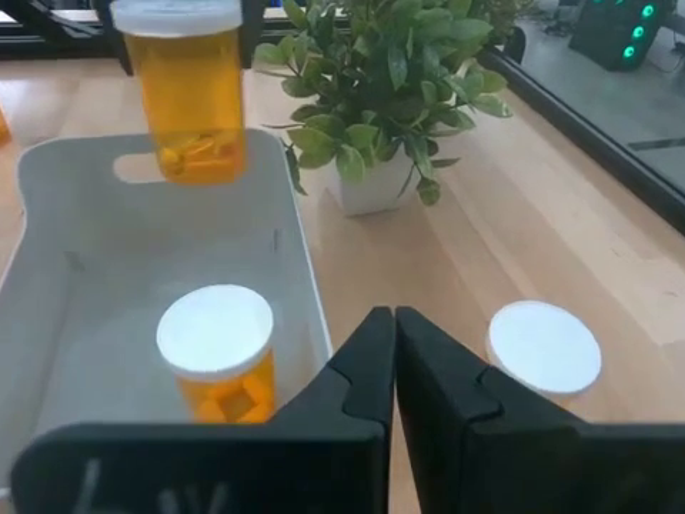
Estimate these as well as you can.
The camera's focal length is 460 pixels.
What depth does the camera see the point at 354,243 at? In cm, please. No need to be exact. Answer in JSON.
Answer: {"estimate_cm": 34}
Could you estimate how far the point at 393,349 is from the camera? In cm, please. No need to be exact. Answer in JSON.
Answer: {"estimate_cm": 8}
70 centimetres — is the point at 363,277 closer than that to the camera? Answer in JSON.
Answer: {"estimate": true}
